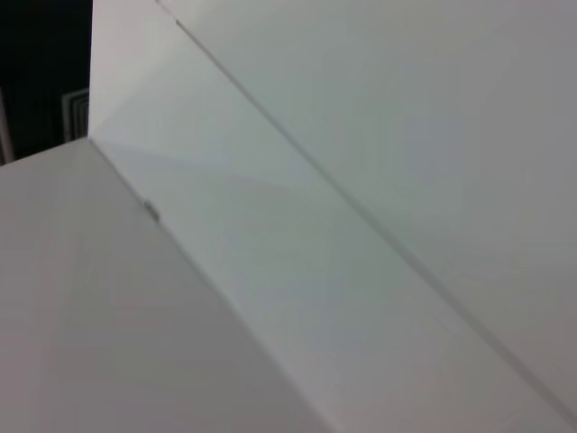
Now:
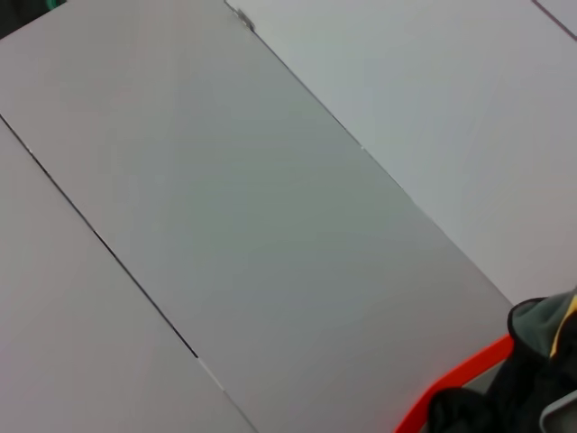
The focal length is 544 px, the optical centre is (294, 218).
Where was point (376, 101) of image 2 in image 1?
[264, 298]
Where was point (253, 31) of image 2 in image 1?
[159, 222]
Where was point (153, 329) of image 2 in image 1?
out of view
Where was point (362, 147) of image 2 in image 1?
[250, 339]
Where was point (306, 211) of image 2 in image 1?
[187, 403]
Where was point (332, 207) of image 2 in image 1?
[214, 399]
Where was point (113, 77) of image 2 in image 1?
[7, 251]
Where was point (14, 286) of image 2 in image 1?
out of view
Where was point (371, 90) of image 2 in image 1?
[261, 288]
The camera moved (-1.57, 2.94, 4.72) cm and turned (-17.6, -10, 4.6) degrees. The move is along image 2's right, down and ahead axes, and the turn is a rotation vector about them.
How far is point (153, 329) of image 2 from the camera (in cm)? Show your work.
Match in image 1: out of view, so can't triangulate
Depth by eye: about 75.2 cm
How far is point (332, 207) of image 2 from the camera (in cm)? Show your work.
Match in image 1: (214, 399)
Lens distortion: small
Corrected for the turn = (214, 399) rotated by (17.6, 10, -4.6) degrees = (319, 226)
Parallax in y = 226 - 207 = 19 px
Pixels from centre = 226 - 218 = 8 px
Depth = (focal length * move down - pixels from centre * move ahead) / parallax = (544 * 2.94 - 8 * 4.72) / 19 = (1599.36 - 37.76) / 19 = 1561.6 / 19 = 82.2 cm
